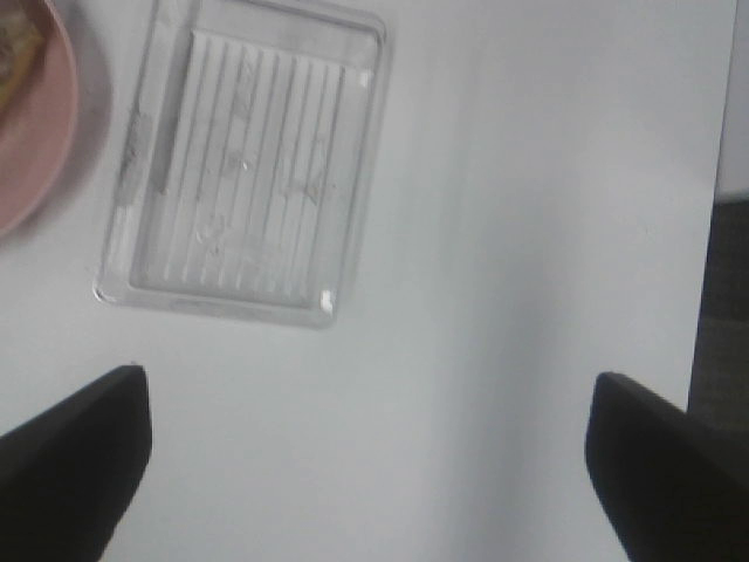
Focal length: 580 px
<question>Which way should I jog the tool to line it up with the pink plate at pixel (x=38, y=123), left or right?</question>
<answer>Going by the photo, left.</answer>
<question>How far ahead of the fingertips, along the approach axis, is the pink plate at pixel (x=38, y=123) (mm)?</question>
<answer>Something like 256 mm.</answer>
